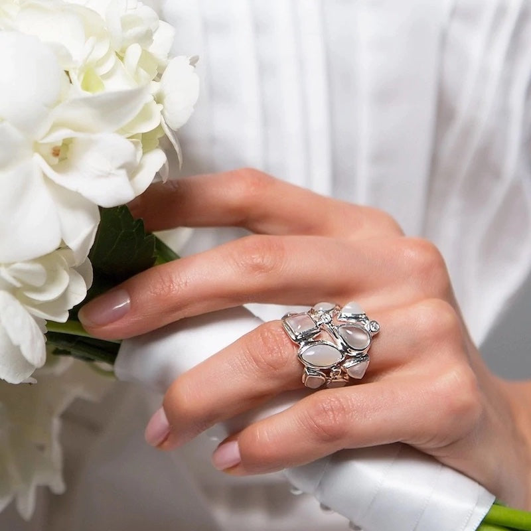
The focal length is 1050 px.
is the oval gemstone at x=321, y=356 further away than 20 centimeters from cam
yes
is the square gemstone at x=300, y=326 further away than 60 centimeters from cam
no
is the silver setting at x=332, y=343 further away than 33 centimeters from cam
no
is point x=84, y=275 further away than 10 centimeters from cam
yes
